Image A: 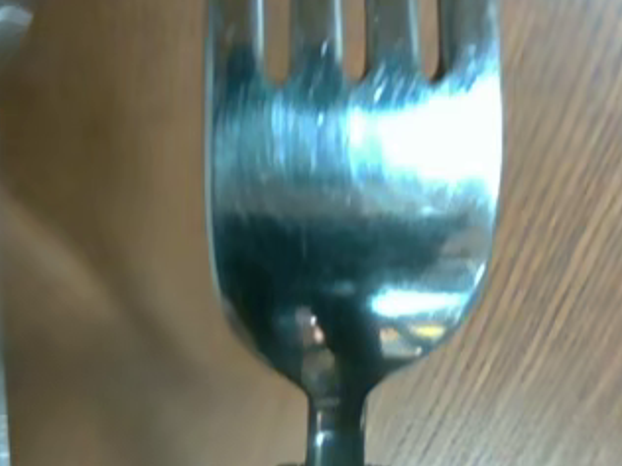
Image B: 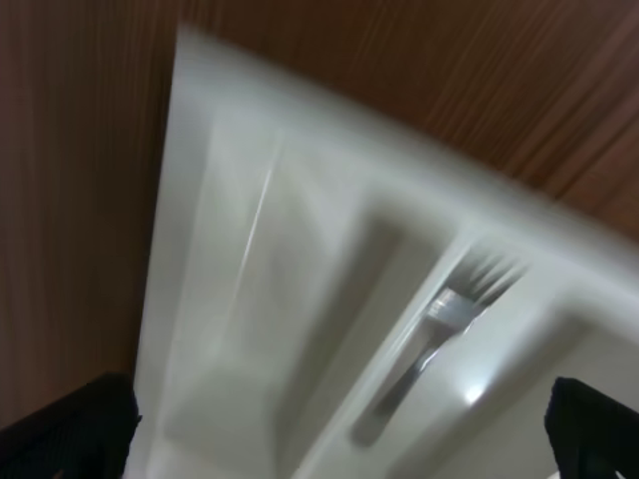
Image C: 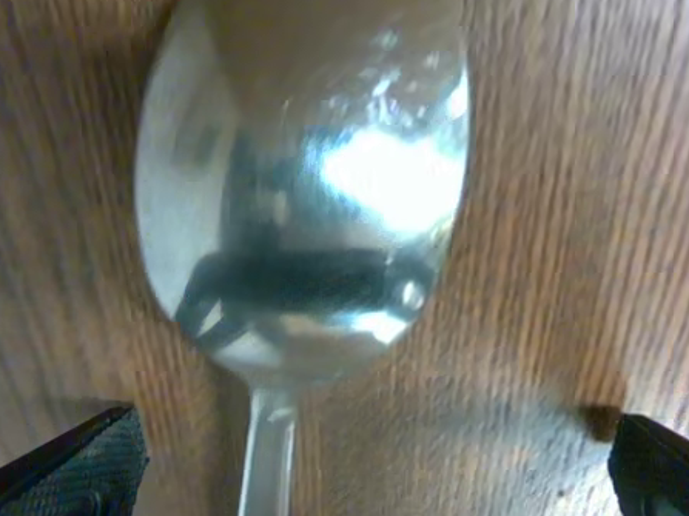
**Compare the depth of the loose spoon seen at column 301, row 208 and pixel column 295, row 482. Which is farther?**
pixel column 295, row 482

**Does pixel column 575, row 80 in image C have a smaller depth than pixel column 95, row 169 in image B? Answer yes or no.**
yes

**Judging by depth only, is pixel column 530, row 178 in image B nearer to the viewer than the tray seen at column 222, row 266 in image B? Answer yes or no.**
yes

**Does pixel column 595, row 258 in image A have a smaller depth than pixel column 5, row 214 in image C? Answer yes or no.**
no

